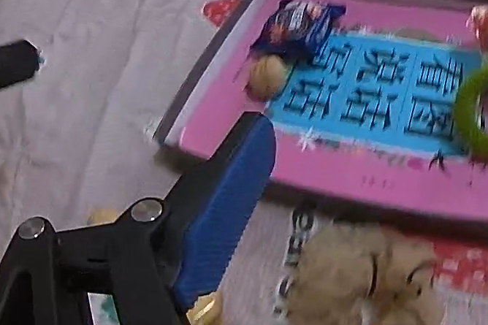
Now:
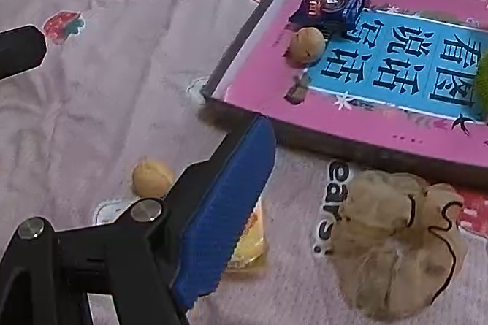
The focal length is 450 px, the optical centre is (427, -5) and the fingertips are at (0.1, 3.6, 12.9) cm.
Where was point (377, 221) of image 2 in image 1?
[336, 287]
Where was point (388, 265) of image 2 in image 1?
out of view
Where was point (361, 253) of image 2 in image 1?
[322, 317]
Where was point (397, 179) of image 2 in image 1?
[363, 231]
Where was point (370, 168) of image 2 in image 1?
[335, 217]
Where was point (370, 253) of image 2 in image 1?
[330, 319]
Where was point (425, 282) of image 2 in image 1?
out of view
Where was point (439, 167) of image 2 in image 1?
[414, 214]
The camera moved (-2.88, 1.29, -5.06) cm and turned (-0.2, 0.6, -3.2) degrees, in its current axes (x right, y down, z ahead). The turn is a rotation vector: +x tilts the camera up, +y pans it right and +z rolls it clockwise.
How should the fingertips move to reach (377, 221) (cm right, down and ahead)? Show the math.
Match in image 1: (336, 287)
Lens distortion: too large to triangulate
Depth by eye ~ 24.7 cm
Right of the camera ~ -3.0 cm
Down from the camera ~ 13.7 cm
Offset = (right, down, depth) - fingertips = (-3.0, 13.7, 24.7) - (0.1, 3.6, 12.9) = (-3.1, 10.1, 11.8) cm
Between the fingers? no
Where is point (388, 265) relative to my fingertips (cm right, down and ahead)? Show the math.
Match in image 1: out of view, so can't triangulate
Depth by eye ~ 23.2 cm
Right of the camera ~ -2.4 cm
Down from the camera ~ 16.1 cm
Offset = (right, down, depth) - fingertips = (-2.4, 16.1, 23.2) - (0.1, 3.6, 12.9) = (-2.5, 12.5, 10.3) cm
Between the fingers? no
